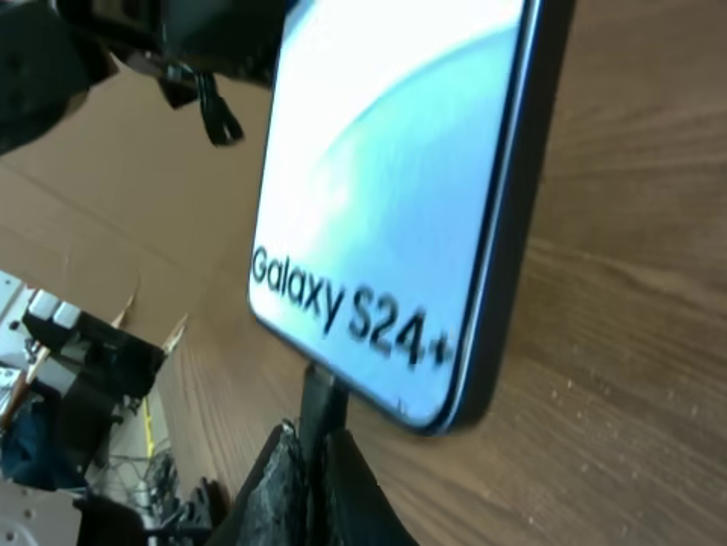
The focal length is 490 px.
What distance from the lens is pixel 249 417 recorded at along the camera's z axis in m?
0.554

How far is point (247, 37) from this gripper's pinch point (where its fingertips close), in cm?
10.5

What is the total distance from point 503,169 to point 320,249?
4.3 cm

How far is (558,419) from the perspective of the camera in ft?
0.980

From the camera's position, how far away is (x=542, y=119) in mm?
64

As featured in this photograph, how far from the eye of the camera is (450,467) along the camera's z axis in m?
0.333

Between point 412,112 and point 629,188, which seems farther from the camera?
point 629,188

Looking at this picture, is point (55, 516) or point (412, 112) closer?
point (412, 112)

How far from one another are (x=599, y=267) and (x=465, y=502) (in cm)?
17.3

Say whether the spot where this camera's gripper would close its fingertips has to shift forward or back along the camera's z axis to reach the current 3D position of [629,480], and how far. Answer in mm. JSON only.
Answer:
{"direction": "forward", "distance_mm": 162}

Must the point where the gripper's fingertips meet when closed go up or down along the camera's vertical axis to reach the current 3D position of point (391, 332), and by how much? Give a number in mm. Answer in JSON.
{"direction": "up", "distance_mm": 25}

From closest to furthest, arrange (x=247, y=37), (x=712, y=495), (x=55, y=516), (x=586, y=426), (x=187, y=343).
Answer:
(x=247, y=37), (x=712, y=495), (x=586, y=426), (x=55, y=516), (x=187, y=343)

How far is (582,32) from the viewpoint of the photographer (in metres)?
0.466

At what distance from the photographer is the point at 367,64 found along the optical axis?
88mm

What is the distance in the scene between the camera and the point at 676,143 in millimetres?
336

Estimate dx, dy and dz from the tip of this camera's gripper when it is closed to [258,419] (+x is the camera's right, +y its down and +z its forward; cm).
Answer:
(-11.0, 12.8, 44.4)

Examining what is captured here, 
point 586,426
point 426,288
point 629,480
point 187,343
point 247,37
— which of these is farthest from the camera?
point 187,343

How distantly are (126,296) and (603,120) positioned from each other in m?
0.780

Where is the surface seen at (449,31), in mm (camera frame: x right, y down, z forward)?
(12, -35, 72)

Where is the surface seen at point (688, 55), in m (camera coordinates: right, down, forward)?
(0.230, -0.155, 0.366)

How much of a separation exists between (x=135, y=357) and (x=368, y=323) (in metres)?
3.600

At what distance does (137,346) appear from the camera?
3267 millimetres

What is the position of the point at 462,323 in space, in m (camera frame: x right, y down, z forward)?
(0.013, 0.007, 0.067)

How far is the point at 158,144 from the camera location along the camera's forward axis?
0.817m

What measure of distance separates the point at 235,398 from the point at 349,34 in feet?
1.869

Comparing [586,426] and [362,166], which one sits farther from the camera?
[586,426]

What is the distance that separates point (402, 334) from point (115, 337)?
142.11 inches
